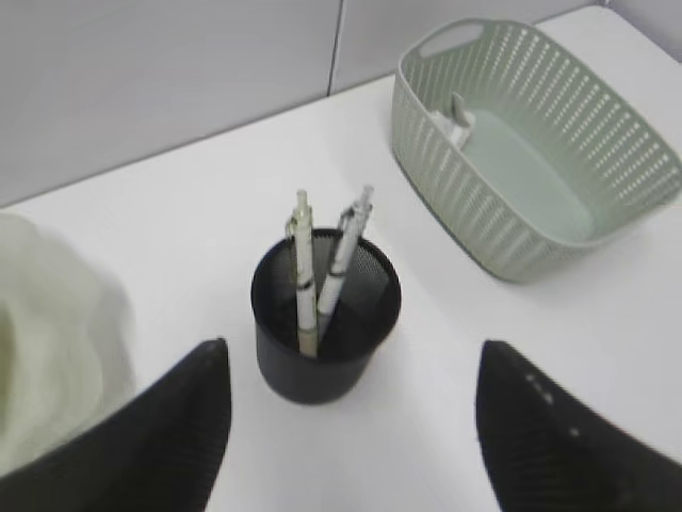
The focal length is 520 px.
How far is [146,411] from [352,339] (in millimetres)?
282

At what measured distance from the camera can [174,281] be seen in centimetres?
38.1

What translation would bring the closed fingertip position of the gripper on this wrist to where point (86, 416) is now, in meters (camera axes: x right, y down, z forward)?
(-0.139, 0.061, 0.164)

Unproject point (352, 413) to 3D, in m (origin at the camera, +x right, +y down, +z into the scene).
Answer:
(0.007, 0.117, 0.348)

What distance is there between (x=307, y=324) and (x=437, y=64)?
25.8cm

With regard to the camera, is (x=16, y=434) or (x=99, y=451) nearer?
(x=99, y=451)

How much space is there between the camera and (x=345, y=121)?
48.2cm

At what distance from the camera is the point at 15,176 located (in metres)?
0.373

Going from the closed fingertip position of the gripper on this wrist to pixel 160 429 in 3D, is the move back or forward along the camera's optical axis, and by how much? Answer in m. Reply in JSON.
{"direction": "back", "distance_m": 0.038}

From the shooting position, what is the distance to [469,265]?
0.418 meters

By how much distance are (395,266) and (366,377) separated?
9.2 cm

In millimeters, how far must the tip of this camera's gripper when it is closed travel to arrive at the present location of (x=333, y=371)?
157

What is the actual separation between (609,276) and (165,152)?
37.7 cm

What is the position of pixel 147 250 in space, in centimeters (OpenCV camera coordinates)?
(-14.4, 1.0, 39.0)

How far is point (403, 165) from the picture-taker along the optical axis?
452mm

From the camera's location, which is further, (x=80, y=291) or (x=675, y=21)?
(x=675, y=21)

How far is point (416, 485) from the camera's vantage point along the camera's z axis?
0.331 metres

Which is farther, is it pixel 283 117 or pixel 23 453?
pixel 283 117

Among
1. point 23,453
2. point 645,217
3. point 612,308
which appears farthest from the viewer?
point 612,308

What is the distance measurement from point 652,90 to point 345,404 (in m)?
0.471

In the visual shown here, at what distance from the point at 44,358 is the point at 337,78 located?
12.81 inches

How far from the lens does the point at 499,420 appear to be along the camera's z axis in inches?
4.09

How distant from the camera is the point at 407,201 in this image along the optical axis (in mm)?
444

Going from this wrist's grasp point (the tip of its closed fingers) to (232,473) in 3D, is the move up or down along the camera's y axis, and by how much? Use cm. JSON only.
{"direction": "down", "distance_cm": 10.9}

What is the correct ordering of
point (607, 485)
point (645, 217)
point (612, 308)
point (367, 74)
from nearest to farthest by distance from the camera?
1. point (607, 485)
2. point (645, 217)
3. point (612, 308)
4. point (367, 74)

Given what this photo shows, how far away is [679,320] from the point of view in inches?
16.43

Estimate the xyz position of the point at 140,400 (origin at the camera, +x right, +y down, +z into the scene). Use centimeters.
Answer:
(-3.4, 2.8, 9.0)
